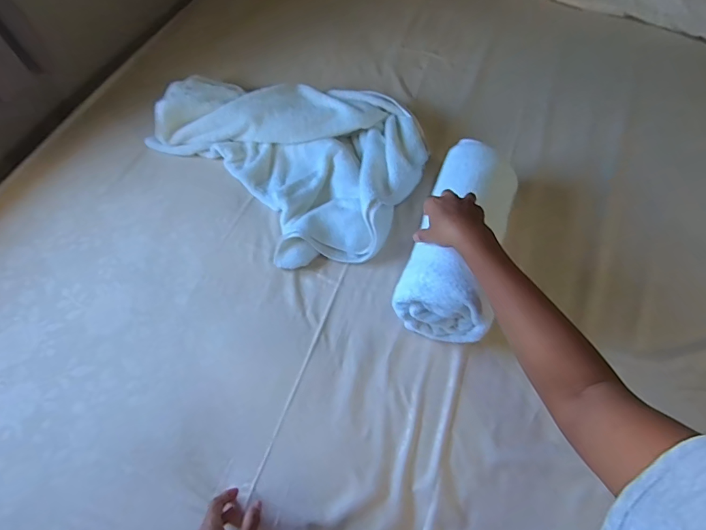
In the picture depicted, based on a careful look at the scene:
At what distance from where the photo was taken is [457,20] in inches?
43.53

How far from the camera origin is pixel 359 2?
43.60 inches

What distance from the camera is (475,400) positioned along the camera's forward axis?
571 millimetres

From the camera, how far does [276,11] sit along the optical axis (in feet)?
3.761

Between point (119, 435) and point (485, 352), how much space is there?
521 millimetres

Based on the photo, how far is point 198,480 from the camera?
53.6cm

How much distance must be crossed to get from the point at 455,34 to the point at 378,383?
3.082ft

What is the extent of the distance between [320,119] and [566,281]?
0.538 m

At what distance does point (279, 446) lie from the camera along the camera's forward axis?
55.8 centimetres

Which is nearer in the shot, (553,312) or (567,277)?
(553,312)

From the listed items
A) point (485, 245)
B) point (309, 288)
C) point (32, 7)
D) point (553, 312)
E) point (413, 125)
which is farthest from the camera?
point (32, 7)

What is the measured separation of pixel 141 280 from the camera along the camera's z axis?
26.82 inches

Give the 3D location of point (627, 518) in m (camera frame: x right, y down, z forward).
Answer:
(0.161, 0.149, 0.242)

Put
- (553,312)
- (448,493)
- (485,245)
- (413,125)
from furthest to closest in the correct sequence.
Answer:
1. (413,125)
2. (448,493)
3. (485,245)
4. (553,312)

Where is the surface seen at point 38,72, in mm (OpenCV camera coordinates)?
(-648, -397, 848)

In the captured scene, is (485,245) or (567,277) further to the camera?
(567,277)

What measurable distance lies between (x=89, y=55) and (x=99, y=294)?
2.454ft

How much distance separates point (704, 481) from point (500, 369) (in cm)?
37.7

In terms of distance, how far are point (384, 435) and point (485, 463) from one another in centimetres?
13.5

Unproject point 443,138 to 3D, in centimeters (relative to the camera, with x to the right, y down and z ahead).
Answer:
(18.8, -26.4, 85.5)

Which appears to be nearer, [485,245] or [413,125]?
[485,245]

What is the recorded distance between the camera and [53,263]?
703 millimetres

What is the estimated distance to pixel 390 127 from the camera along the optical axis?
0.810 metres
